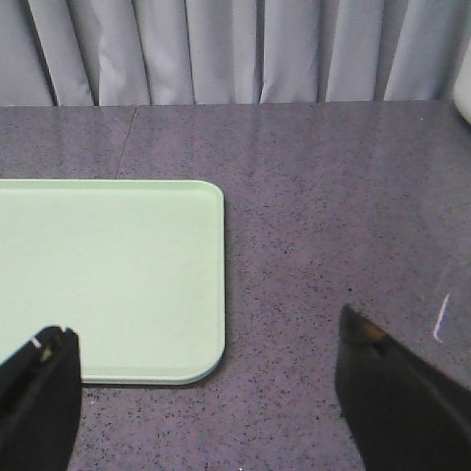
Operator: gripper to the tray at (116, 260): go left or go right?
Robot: Left.
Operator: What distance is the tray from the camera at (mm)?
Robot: 456 mm.
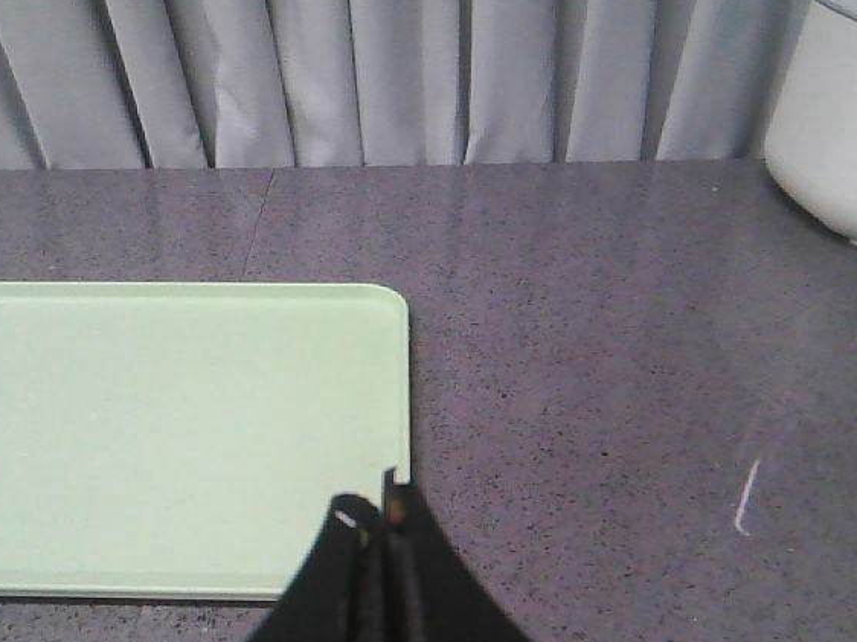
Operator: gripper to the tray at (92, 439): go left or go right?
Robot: Left.
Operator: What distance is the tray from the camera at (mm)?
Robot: 436 mm.
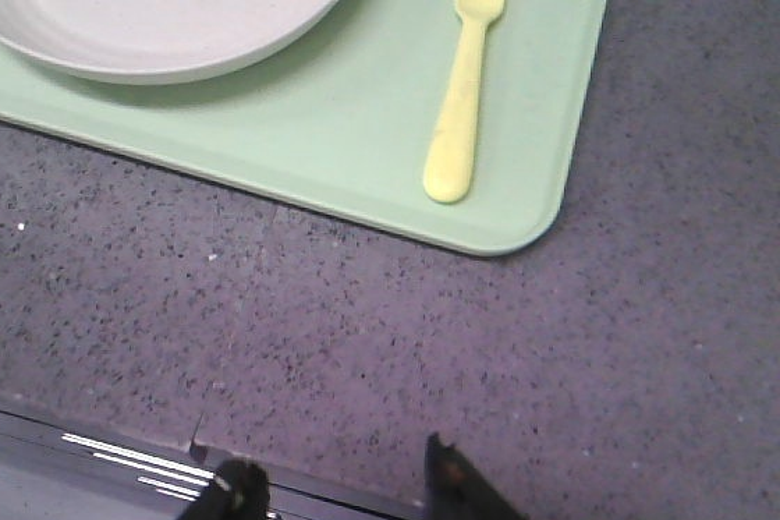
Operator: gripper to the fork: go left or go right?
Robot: Right.
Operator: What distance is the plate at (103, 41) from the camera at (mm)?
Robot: 346 mm.
